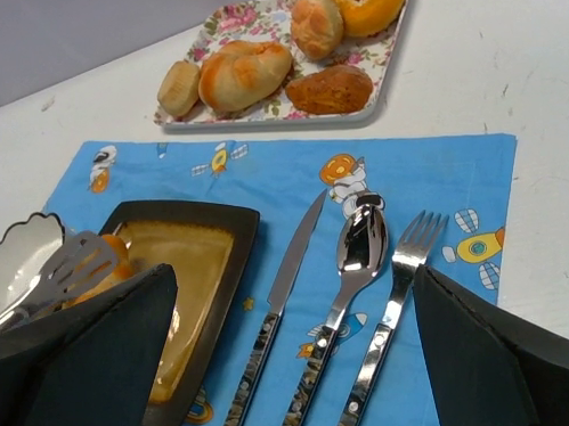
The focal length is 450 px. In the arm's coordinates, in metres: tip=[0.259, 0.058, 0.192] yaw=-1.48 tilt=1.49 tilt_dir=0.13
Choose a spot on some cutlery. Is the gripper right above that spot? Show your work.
Cutlery: at (283, 283)
Spot straight below the gripper: (416, 396)
Gap right in the image ~ -0.099 m
Gap up in the image ~ 0.097 m
Image right, in the arm's axes = (cos(yaw), sin(yaw)) = (cos(-1.48), sin(-1.48)) = (0.091, -0.996)
Image up, in the arm's axes = (-sin(yaw), cos(yaw)) = (0.996, 0.091)
Move = gap right * image right + gap up * image up = -0.099 * (0.091, -0.996) + 0.097 * (0.996, 0.091) = (0.088, 0.107) m
Goal = tip + move = (0.259, 0.058) + (0.088, 0.107) = (0.347, 0.165) m
Length of the move = sqrt(0.088**2 + 0.107**2) = 0.139 m
Lined up (within 0.02 m)? 0.139 >= 0.02, so no
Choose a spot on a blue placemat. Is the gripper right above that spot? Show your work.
Blue placemat: at (457, 177)
Spot straight below the gripper: (416, 396)
Gap right in the image ~ 0.053 m
Gap up in the image ~ 0.163 m
Image right, in the arm's axes = (cos(yaw), sin(yaw)) = (cos(-1.48), sin(-1.48)) = (0.091, -0.996)
Image up, in the arm's axes = (-sin(yaw), cos(yaw)) = (0.996, 0.091)
Move = gap right * image right + gap up * image up = 0.053 * (0.091, -0.996) + 0.163 * (0.996, 0.091) = (0.167, -0.038) m
Goal = tip + move = (0.259, 0.058) + (0.167, -0.038) = (0.426, 0.020) m
Length of the move = sqrt(0.167**2 + (-0.038)**2) = 0.171 m
Lined up (within 0.02 m)? 0.171 >= 0.02, so no
